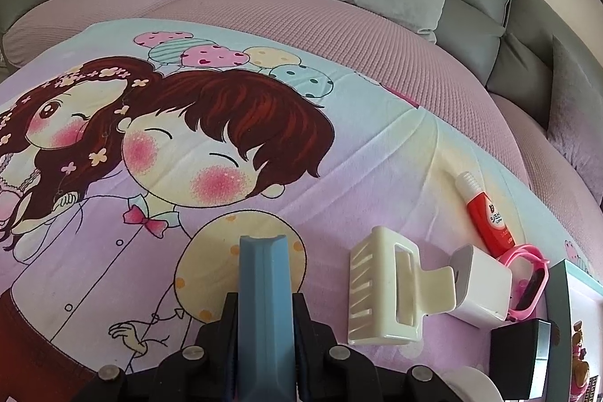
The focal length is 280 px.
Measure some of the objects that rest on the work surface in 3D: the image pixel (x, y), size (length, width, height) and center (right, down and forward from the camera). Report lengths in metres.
cream plastic holder: [391, 294], [0.050, 0.049, 0.028], [0.049, 0.044, 0.122] m

